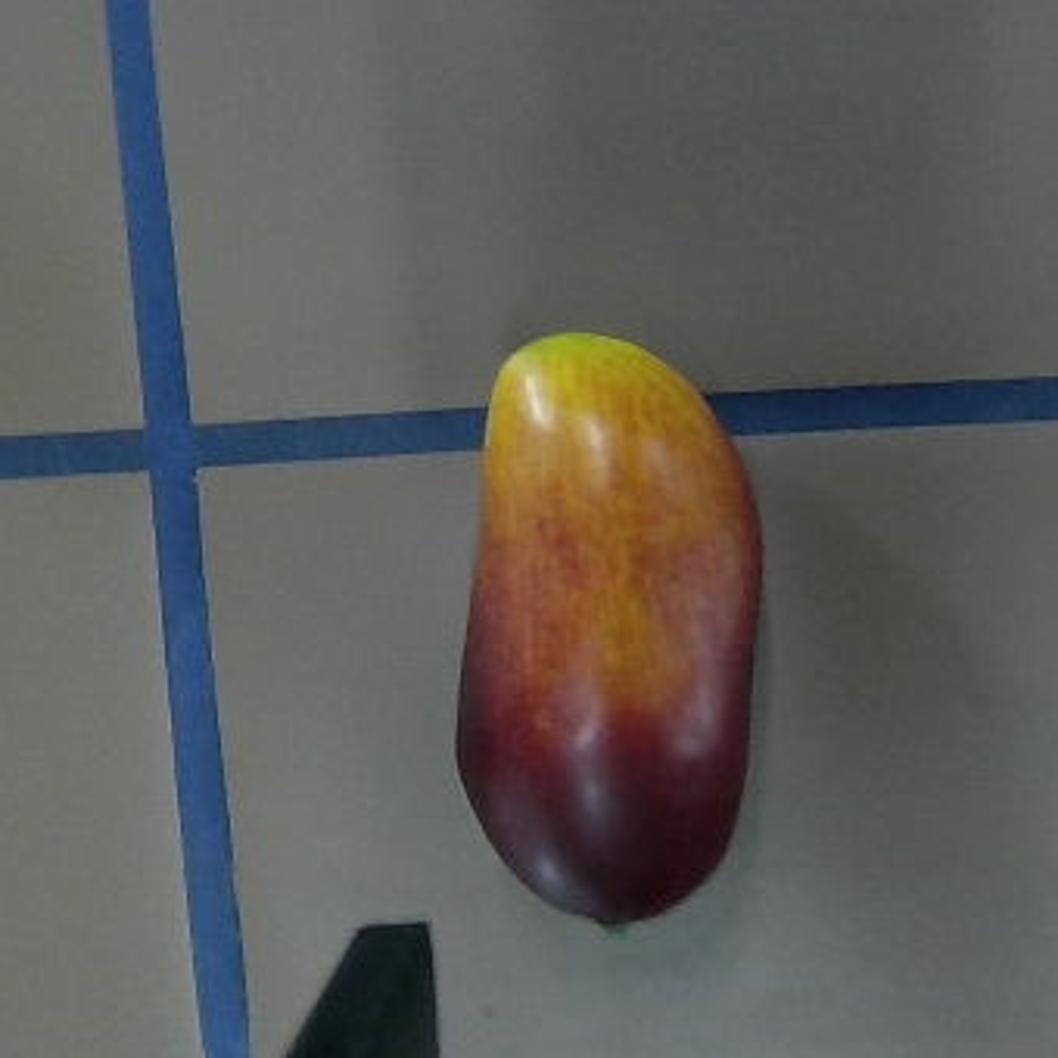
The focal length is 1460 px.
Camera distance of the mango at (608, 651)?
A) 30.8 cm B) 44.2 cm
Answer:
A
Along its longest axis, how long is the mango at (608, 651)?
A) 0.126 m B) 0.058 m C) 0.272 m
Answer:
A
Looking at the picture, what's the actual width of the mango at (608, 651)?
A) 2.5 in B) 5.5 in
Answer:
A
